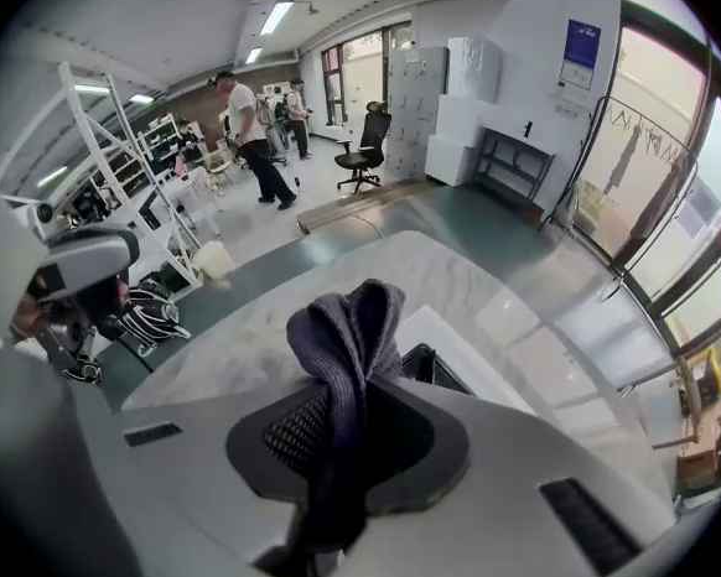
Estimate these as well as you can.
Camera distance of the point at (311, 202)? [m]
2.240 m
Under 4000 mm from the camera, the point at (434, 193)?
yes
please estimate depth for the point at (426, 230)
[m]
1.419 m
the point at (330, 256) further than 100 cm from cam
yes
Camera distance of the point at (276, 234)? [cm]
189.5 cm
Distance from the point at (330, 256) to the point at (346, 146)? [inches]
73.4 in
